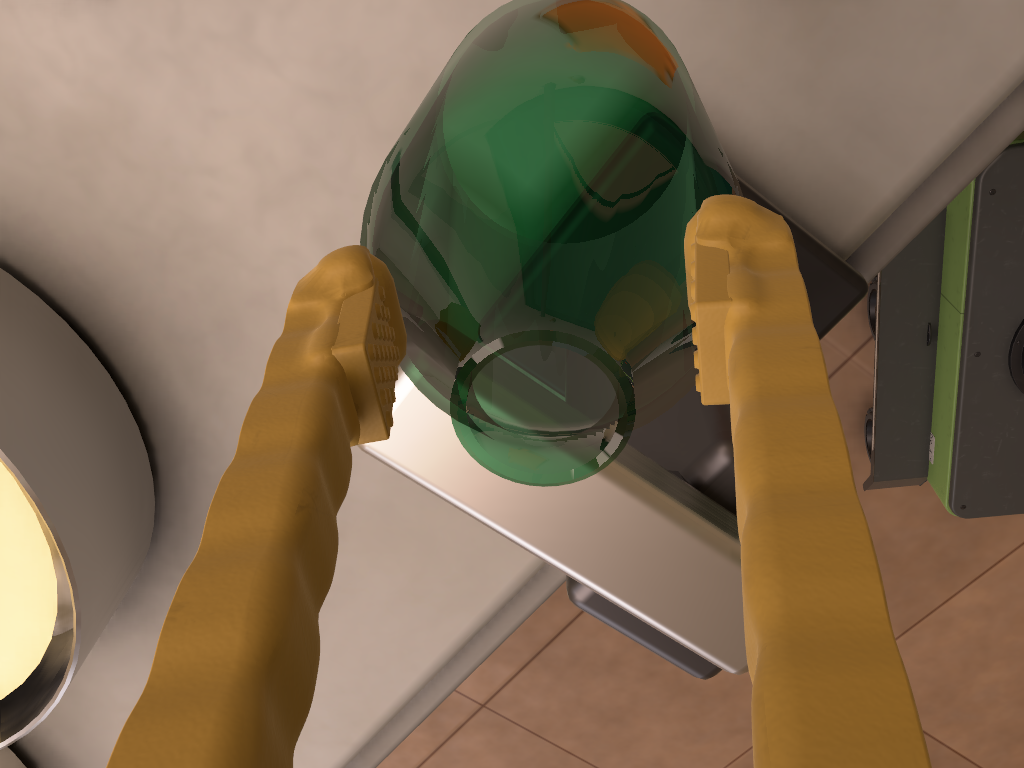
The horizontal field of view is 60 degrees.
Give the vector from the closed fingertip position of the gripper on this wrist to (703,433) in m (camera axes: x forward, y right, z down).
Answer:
(0.167, 0.067, 0.037)

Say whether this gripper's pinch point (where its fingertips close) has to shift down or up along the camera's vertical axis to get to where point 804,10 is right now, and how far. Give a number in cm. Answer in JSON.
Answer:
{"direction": "up", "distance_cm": 19.0}

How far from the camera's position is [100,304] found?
23.95 inches

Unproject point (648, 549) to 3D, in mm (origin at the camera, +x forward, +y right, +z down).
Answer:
(311, 47, 58)

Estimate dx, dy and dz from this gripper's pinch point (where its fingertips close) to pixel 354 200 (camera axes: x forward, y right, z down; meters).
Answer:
(0.392, -0.105, -0.097)

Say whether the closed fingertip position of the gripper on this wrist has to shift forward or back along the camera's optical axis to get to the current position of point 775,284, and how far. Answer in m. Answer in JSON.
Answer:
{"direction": "back", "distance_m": 0.035}

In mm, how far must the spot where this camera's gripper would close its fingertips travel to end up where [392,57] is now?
396

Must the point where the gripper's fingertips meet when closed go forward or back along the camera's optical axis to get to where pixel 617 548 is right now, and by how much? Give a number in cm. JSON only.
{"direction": "forward", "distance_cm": 13.9}

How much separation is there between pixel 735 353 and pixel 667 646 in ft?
0.900

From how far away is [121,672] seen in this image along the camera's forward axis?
0.781 m

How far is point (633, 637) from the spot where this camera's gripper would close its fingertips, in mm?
237

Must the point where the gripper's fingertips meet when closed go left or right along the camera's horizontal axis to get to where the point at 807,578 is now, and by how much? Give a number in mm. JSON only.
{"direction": "right", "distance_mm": 21}

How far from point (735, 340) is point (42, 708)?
65.7 cm

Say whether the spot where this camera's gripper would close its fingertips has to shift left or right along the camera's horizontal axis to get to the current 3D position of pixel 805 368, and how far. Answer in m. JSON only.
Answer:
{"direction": "right", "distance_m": 0.032}

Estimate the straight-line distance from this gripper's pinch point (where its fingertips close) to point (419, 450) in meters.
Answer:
0.135

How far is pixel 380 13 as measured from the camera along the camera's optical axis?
0.510 m

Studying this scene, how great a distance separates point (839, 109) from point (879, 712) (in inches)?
20.41

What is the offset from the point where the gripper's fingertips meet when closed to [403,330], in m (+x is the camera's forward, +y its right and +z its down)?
(0.002, -0.027, 0.008)

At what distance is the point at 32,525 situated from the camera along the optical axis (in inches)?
22.16

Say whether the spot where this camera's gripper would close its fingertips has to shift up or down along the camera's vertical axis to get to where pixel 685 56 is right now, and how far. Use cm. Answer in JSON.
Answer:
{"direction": "up", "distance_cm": 16.9}
